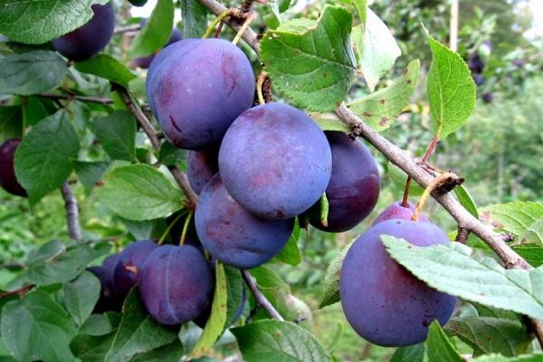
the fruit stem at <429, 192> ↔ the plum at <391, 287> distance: 4.0 cm
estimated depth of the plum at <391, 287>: 29.2 cm
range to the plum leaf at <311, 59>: 29.6 cm
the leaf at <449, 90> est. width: 1.9 cm
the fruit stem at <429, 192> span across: 0.3 cm
